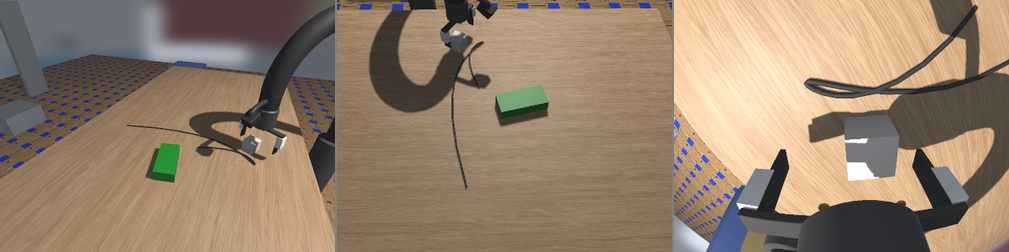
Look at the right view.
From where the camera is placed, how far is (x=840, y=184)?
0.634 ft

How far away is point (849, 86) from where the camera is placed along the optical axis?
0.457ft

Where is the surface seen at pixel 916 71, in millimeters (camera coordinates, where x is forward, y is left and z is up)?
(132, -64, 47)

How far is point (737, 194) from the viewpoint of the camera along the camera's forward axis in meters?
1.31

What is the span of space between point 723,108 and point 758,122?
43 millimetres

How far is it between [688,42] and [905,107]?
0.773ft

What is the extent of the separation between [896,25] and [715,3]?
16.8 cm

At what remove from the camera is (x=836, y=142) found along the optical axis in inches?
6.60

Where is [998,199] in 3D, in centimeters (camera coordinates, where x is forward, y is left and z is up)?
(23.2, -33.0, -15.1)

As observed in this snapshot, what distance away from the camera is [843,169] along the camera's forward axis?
0.18 metres

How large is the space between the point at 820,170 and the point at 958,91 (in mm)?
168

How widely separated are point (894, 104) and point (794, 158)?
114mm

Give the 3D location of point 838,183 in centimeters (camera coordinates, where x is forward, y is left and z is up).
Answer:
(19.3, 0.3, -6.6)

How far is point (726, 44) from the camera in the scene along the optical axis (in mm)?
123

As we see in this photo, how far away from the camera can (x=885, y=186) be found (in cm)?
19.6

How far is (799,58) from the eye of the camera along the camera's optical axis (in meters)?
0.13

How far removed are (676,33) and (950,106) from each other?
30.7 centimetres

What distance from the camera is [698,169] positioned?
1.36 metres
